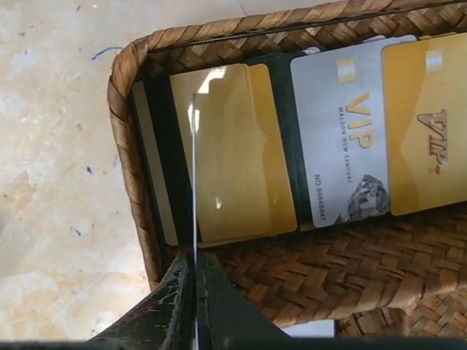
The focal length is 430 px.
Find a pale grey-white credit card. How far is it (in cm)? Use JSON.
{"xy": [337, 77], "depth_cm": 20.3}
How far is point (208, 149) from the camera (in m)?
0.210
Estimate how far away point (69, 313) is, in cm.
24.0
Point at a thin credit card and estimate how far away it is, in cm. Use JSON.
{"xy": [437, 68], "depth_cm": 20.8}
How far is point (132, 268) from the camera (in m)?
0.236
